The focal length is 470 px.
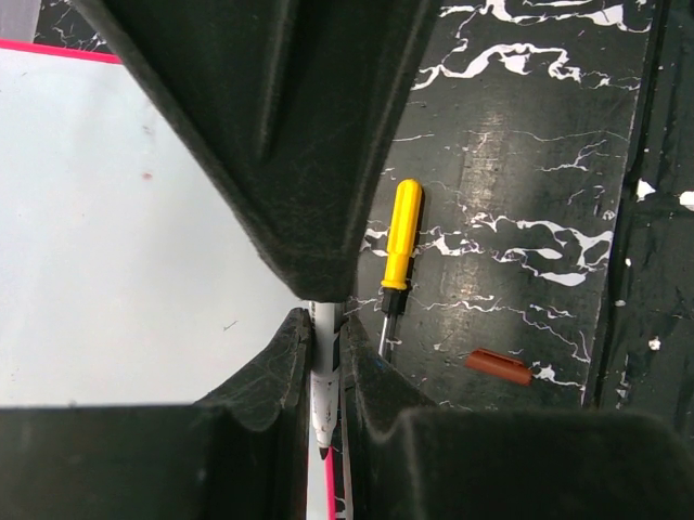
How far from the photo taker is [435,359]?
0.339 meters

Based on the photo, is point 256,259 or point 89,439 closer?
point 89,439

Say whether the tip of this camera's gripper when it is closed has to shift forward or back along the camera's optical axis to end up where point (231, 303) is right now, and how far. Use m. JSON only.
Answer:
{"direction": "forward", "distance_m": 0.171}

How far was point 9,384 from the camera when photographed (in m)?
0.258

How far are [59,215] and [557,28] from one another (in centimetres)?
35.3

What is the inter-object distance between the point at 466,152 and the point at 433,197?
0.041m

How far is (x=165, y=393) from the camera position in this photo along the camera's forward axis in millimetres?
294

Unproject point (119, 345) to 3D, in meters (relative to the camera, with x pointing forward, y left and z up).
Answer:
(0.286, 0.141, -0.053)

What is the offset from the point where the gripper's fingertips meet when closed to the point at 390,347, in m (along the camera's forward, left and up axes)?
(0.204, -0.040, -0.046)

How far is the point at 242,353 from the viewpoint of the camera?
1.047 feet

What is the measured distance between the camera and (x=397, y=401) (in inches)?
3.12

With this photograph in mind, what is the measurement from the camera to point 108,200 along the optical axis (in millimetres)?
291

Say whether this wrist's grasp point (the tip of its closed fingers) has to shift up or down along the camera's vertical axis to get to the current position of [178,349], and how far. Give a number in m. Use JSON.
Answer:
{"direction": "down", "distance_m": 0.039}

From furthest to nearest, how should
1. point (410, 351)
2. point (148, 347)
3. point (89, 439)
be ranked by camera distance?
point (410, 351)
point (148, 347)
point (89, 439)

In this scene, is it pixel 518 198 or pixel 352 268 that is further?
pixel 518 198

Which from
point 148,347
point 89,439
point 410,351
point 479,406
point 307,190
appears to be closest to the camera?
point 89,439

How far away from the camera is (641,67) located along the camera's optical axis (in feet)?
1.005

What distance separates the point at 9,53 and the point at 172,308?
0.184 metres

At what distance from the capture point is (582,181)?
31.3cm

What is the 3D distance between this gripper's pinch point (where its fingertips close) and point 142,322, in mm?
190

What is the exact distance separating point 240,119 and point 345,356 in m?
0.055

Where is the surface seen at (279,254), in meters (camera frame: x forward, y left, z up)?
(0.096, 0.014, 0.001)

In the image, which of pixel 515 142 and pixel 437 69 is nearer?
pixel 515 142

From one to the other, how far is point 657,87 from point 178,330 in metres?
0.345

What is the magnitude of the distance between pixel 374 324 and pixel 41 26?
0.607m

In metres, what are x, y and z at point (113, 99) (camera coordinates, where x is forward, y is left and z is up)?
(0.299, 0.152, 0.105)

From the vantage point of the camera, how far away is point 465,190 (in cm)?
34.4
